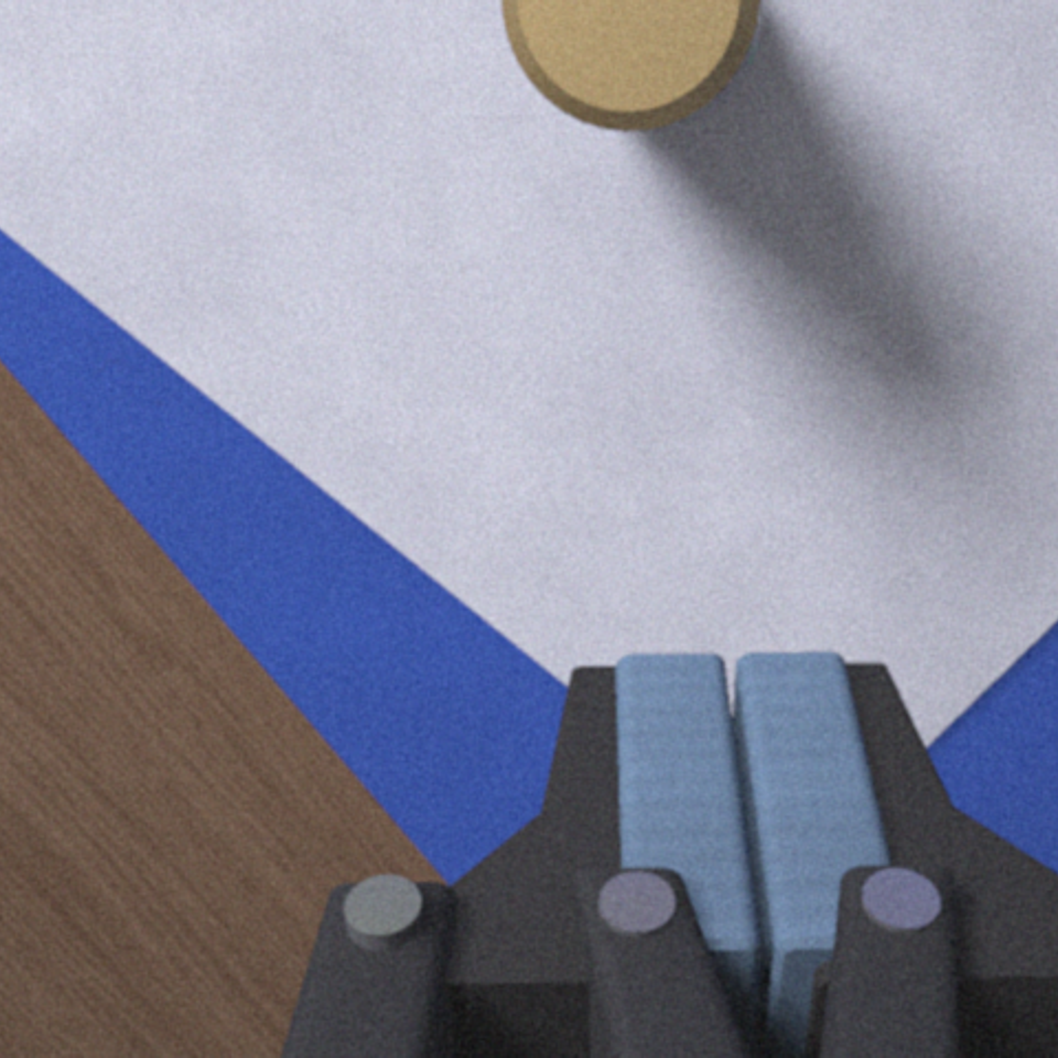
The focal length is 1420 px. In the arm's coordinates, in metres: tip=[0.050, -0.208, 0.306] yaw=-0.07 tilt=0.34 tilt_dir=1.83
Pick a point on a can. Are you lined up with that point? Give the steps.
Can: pixel (633, 56)
Spot straight below the gripper: (750, 275)
Offset right in the picture ≈ -0.023 m
Offset up in the picture ≈ 0.059 m
Picture right, in the arm's axes = (cos(yaw), sin(yaw)) = (cos(-0.07), sin(-0.07)) = (0.998, -0.070)
Picture up, in the arm's axes = (-sin(yaw), cos(yaw)) = (0.070, 0.998)
Move = offset right * picture right + offset up * picture up = -0.023 * (0.998, -0.070) + 0.059 * (0.070, 0.998) = (-0.019, 0.060) m
Target = tip + move = (0.050, -0.208) + (-0.019, 0.060) = (0.031, -0.148) m
Distance to move = sqrt((-0.019)^2 + 0.060^2) = 0.063 m
Lined up (within 0.02 m)? 0.063 >= 0.02, so no
